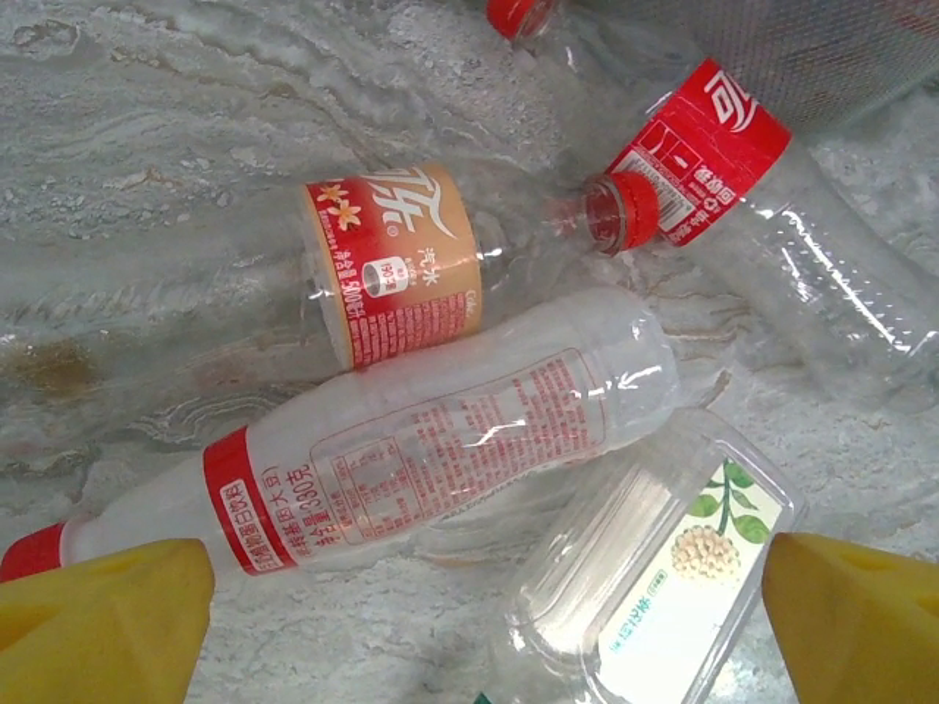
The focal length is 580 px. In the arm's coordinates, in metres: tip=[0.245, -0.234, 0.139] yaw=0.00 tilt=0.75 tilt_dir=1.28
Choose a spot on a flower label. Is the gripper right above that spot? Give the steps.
Flower label: pixel (660, 572)
Where the gripper would land: (410, 542)
Error right in the picture ≈ 0.073 m
Error up in the picture ≈ -0.008 m
Picture right, in the arm's axes = (cos(yaw), sin(yaw)) = (cos(0.00), sin(0.00)) = (1.000, 0.000)
Picture up, in the arm's axes = (-sin(yaw), cos(yaw)) = (0.000, 1.000)
Move = error right × picture right + error up × picture up = 0.073 × (1.000, 0.000) + (-0.008) × (0.000, 1.000) = (0.073, -0.008) m
Goal = tip + move = (0.245, -0.234) + (0.073, -0.008) = (0.318, -0.242) m
Distance to move = √(0.073² + (-0.008)²) = 0.073 m
Lined up (within 0.02 m)? 0.073 ≥ 0.02, so no
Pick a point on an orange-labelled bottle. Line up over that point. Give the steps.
Orange-labelled bottle: pixel (389, 264)
Where the gripper would land: (410, 542)
Error right in the picture ≈ -0.012 m
Error up in the picture ≈ 0.079 m
Picture right, in the arm's axes = (cos(yaw), sin(yaw)) = (cos(0.00), sin(0.00)) = (1.000, 0.000)
Picture up, in the arm's axes = (-sin(yaw), cos(yaw)) = (0.000, 1.000)
Move = error right × picture right + error up × picture up = -0.012 × (1.000, 0.000) + 0.079 × (0.000, 1.000) = (-0.012, 0.079) m
Goal = tip + move = (0.245, -0.234) + (-0.012, 0.079) = (0.233, -0.155) m
Distance to move = √((-0.012)² + 0.079²) = 0.080 m
Lined up to begin with (within 0.02 m)? 0.080 ≥ 0.02, so no
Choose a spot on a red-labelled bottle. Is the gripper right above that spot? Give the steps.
Red-labelled bottle: pixel (712, 134)
Where the gripper would land: (410, 542)
Error right in the picture ≈ 0.103 m
Error up in the picture ≈ 0.143 m
Picture right, in the arm's axes = (cos(yaw), sin(yaw)) = (cos(0.00), sin(0.00)) = (1.000, 0.000)
Picture up, in the arm's axes = (-sin(yaw), cos(yaw)) = (0.000, 1.000)
Move = error right × picture right + error up × picture up = 0.103 × (1.000, 0.000) + 0.143 × (0.000, 1.000) = (0.103, 0.143) m
Goal = tip + move = (0.245, -0.234) + (0.103, 0.143) = (0.348, -0.091) m
Distance to move = √(0.103² + 0.143²) = 0.176 m
Lined up (within 0.02 m)? 0.176 ≥ 0.02, so no
